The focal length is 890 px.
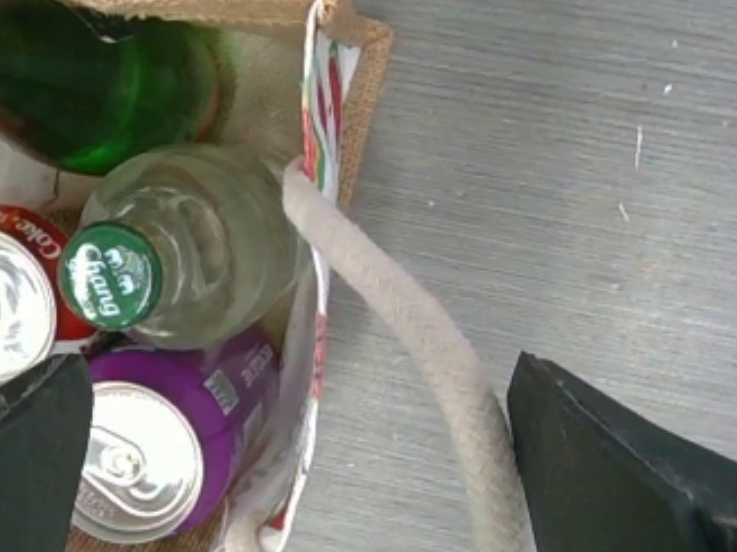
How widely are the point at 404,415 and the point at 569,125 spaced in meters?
0.14

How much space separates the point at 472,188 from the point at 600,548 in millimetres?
273

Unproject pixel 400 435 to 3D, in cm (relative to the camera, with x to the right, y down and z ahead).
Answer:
(1.3, 6.9, 38.7)

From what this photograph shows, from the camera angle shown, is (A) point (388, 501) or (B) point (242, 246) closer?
(B) point (242, 246)

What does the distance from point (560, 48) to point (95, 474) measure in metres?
0.24

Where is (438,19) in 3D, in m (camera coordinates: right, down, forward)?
(0.028, -0.104, 0.361)

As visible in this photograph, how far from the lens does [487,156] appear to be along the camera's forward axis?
0.37 meters

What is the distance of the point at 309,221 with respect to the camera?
0.641ft

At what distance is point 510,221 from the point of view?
0.37m

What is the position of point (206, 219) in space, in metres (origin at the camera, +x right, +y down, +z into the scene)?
(-0.046, -0.016, 0.246)

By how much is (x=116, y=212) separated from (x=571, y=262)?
0.20 meters

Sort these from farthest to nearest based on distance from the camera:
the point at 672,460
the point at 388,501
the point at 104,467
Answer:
the point at 388,501 > the point at 104,467 > the point at 672,460

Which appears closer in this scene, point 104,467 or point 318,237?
point 318,237

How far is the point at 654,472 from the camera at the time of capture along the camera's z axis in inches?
3.72

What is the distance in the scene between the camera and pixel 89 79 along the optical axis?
0.25 metres

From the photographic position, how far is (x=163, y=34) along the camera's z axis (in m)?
0.29

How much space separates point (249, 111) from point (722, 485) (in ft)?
1.00

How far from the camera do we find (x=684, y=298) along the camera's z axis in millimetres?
370

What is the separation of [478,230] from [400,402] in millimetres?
81

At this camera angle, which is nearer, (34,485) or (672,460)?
(672,460)

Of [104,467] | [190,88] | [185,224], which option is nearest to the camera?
[185,224]

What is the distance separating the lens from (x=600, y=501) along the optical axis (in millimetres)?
106

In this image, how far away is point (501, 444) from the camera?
0.474 feet
